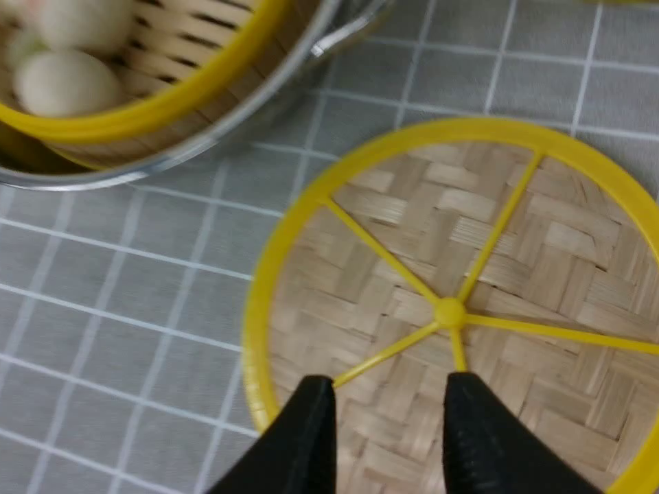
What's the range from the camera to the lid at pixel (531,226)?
I'd estimate 0.301 m.
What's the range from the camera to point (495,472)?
I'd estimate 0.079 m.
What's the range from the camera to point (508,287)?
I'd estimate 0.290 m.
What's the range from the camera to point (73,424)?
I'd estimate 0.371 m.
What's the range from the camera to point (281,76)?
I'd estimate 0.309 m.
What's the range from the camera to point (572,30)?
I'd estimate 0.355 m.
